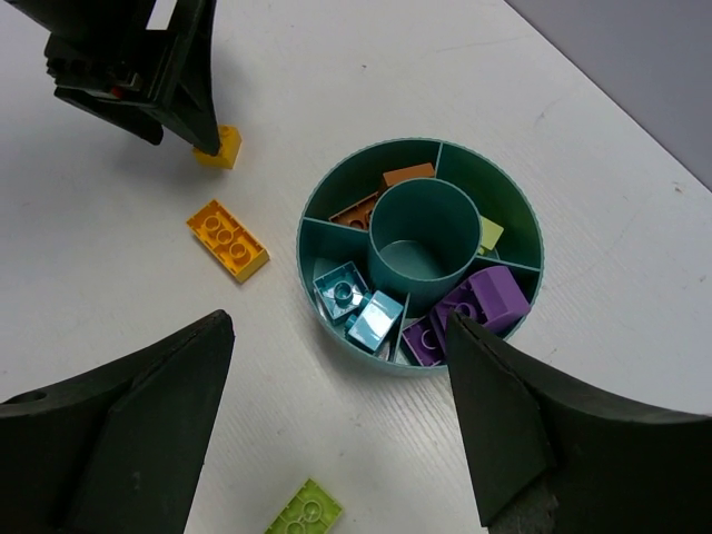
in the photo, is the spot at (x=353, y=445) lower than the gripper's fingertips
yes
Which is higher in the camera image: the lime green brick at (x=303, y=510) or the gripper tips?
the gripper tips
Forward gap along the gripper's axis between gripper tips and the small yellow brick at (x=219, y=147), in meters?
0.231 meters
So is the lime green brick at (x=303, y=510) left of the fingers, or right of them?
left
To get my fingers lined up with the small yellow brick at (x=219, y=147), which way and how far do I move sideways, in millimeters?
left by 110 millimeters
